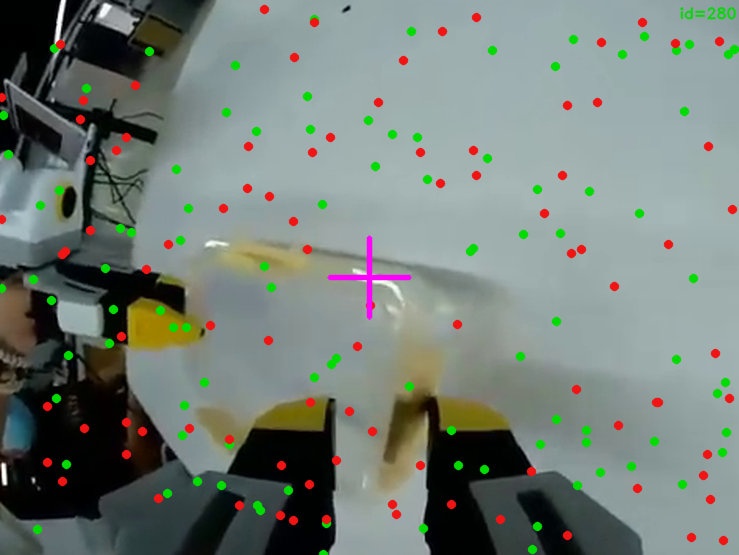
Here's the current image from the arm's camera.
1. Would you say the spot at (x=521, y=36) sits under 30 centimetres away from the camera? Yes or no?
yes
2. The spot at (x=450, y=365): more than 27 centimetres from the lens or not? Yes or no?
no
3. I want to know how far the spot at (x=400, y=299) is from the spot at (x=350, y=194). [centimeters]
Somewhere around 8.4 centimetres.
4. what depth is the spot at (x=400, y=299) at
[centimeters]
I'd estimate 20.0 centimetres.
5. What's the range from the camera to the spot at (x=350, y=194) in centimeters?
About 22.9 centimetres from the camera.
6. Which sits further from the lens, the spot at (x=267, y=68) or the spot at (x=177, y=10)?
It's the spot at (x=177, y=10).
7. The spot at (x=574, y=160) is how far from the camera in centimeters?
That's 14.6 centimetres.
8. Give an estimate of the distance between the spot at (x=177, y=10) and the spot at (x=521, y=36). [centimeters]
Estimated: 549.4 centimetres.
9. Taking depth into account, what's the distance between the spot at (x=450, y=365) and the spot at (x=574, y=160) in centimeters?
They're about 13.4 centimetres apart.
